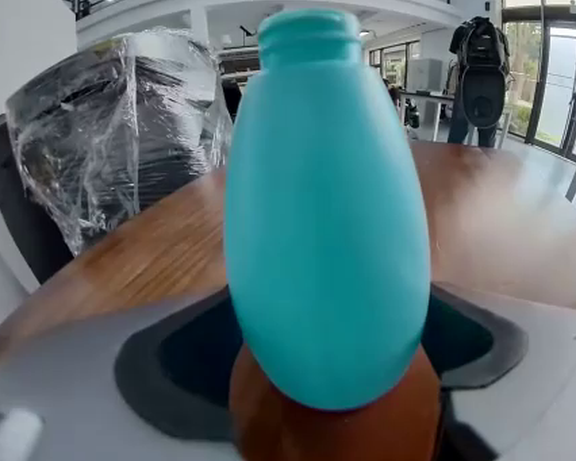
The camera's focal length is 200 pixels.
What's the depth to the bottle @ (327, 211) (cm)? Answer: 6.0cm
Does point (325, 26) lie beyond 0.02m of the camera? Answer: yes
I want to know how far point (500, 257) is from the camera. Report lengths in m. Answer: 0.124m
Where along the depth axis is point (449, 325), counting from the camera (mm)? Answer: 66mm
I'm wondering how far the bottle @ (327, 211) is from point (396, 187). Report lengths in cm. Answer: 2.5cm
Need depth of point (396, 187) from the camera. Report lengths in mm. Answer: 59mm
